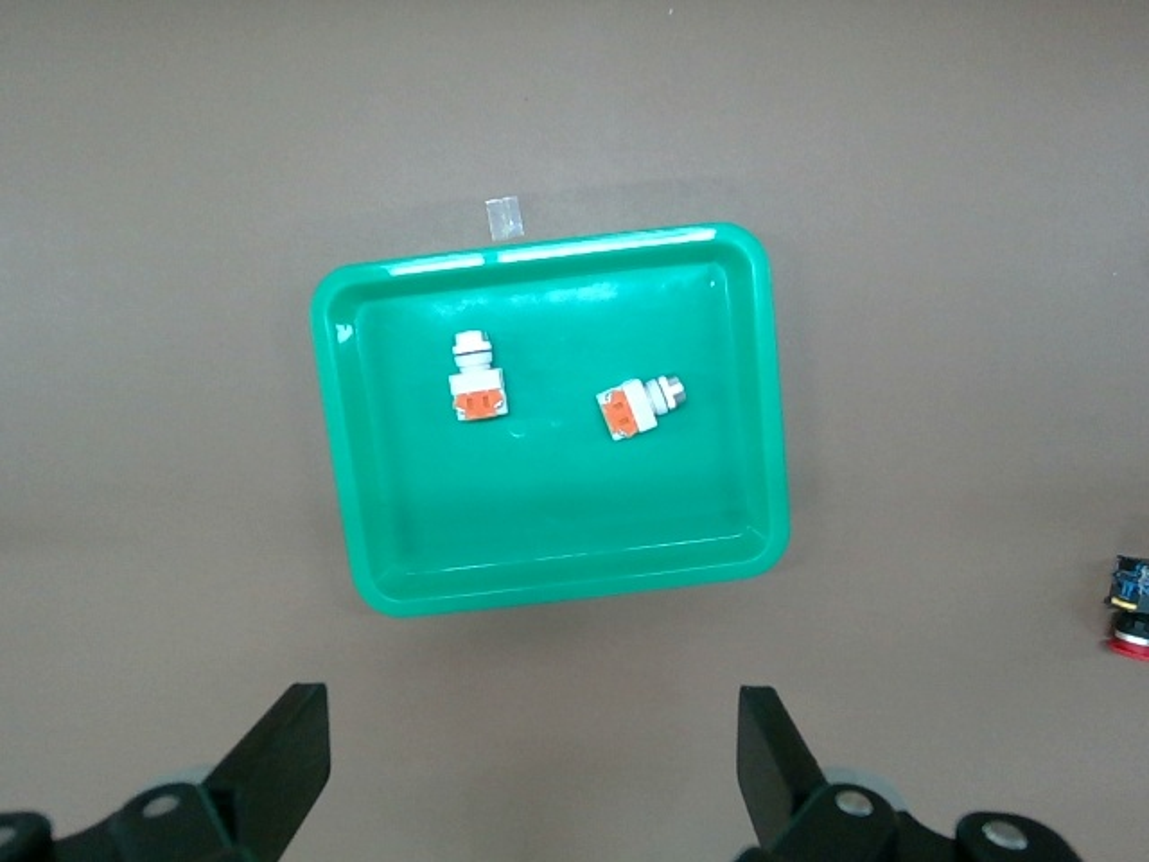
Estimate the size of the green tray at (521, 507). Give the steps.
Actual size ≈ 33.1 cm
Edge pixels: (331, 445), (780, 395)
Size in the image = √((780 − 331)² + (445 − 395)²) = 452 px
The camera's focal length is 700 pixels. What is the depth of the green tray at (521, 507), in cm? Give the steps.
Distance = focal length × actual size ÷ size in the image = 700 × 33.1 ÷ 452 = 51.3 cm
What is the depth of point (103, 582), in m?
0.562
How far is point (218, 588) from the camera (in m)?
0.565
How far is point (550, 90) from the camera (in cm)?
50.9
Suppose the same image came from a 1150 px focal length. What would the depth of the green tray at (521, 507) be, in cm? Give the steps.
Distance = focal length × actual size ÷ size in the image = 1150 × 33.1 ÷ 452 = 84.2 cm
